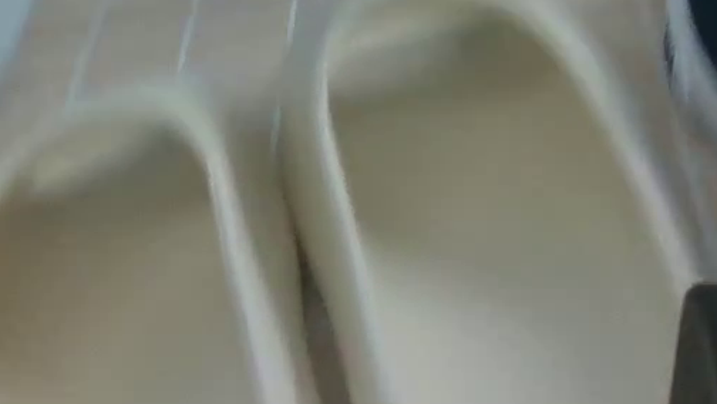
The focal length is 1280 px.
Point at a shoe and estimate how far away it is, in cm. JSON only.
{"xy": [491, 229], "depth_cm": 39.2}
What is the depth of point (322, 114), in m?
0.357
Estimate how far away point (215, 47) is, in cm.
57.4
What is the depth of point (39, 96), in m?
0.577
